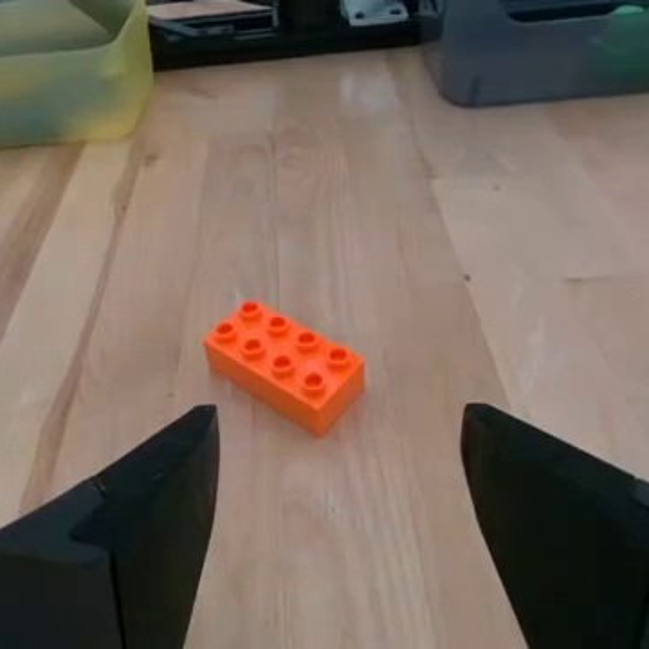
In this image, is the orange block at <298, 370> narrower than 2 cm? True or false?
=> False
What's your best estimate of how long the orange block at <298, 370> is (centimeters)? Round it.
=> I'd say 6 cm.
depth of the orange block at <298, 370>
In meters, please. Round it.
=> 0.23 m from the camera.
